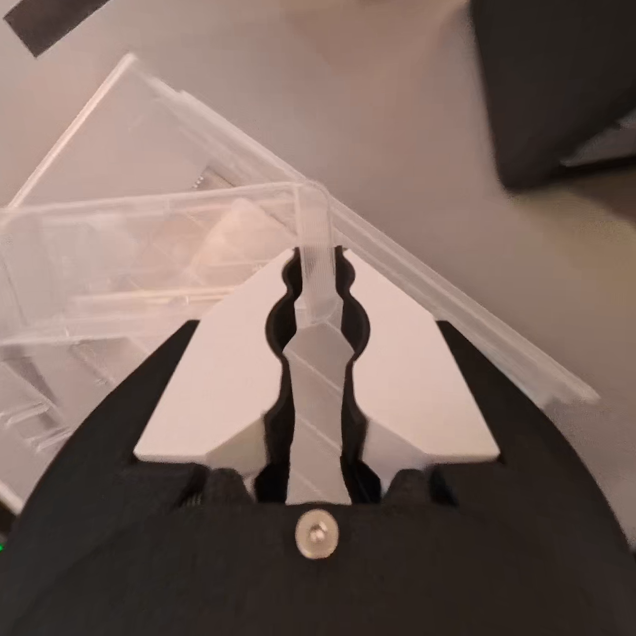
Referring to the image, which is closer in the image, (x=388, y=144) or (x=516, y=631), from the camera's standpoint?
(x=516, y=631)

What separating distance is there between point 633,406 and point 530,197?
163 millimetres

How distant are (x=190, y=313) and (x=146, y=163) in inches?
5.11

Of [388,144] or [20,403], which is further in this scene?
[388,144]

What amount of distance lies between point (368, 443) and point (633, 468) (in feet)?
0.948

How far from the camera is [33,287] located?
176 millimetres

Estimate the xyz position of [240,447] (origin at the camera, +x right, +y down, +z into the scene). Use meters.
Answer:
(-0.015, 0.024, 0.069)

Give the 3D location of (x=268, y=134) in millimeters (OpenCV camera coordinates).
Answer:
(-40, -145, 267)

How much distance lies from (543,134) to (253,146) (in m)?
0.157

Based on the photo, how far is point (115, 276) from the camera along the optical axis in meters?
0.169

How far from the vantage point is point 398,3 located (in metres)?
0.255

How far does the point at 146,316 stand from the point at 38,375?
160mm

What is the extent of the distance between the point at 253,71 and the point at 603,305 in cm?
31.7

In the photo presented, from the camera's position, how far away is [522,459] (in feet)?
0.212

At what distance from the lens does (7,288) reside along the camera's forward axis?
0.179 m

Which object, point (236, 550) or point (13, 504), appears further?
point (13, 504)

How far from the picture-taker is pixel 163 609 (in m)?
0.046

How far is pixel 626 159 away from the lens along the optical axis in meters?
0.232

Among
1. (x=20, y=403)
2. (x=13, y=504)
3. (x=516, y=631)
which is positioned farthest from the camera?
(x=20, y=403)

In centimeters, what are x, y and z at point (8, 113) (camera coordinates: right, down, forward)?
(-25.8, -17.1, 28.2)

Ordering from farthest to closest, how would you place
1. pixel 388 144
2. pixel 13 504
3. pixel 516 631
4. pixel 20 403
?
pixel 388 144, pixel 20 403, pixel 13 504, pixel 516 631

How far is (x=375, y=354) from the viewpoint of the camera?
85 mm

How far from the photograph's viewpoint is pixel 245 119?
267 mm
